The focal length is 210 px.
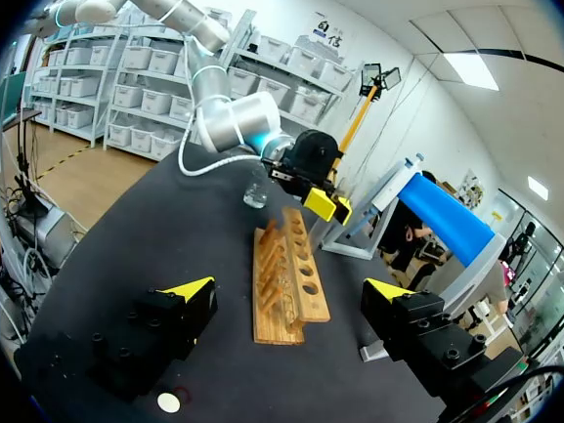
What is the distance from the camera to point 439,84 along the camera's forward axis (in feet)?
6.52

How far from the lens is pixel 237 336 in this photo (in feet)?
0.75

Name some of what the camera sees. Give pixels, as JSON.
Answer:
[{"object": "clear glass vessel", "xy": [254, 190]}]

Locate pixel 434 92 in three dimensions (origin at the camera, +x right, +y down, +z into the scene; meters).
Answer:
(2.263, -1.791, 2.064)

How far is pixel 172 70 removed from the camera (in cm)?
150.0

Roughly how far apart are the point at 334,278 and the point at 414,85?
9.997ft

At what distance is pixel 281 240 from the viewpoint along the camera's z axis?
1.162 feet

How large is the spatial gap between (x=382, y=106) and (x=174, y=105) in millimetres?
2465

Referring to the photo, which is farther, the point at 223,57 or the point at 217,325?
the point at 223,57

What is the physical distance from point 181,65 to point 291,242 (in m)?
2.07

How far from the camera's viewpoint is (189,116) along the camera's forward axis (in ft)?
5.69

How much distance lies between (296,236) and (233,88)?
5.990 feet

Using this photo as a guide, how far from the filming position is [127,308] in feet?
0.61

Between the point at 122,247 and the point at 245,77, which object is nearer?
the point at 122,247

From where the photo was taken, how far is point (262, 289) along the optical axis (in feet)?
0.97

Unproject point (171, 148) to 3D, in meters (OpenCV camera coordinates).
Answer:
(-1.116, -0.632, 1.796)

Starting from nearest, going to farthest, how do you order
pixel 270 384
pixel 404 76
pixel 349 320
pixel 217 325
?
pixel 270 384, pixel 217 325, pixel 349 320, pixel 404 76

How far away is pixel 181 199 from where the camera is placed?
1.383 ft
